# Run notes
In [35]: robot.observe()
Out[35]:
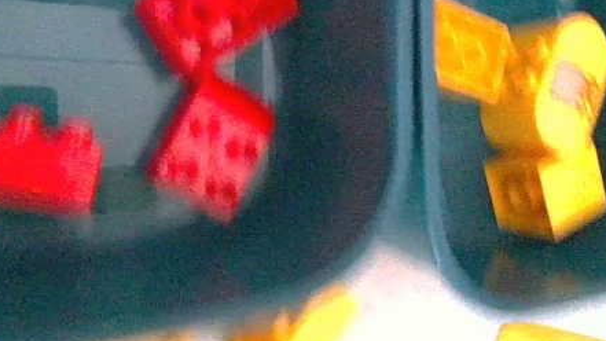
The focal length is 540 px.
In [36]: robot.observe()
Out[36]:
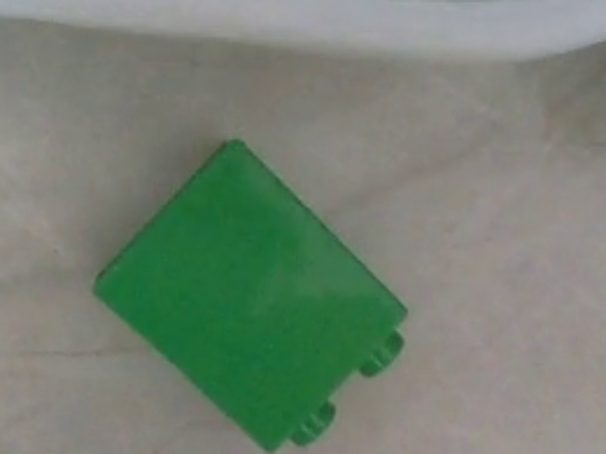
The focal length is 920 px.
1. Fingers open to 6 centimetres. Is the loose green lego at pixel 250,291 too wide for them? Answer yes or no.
No
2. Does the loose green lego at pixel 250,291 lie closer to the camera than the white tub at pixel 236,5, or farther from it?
Farther
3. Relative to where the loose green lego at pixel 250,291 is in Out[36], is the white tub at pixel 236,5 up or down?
Up
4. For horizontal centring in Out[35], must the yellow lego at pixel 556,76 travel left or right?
Left
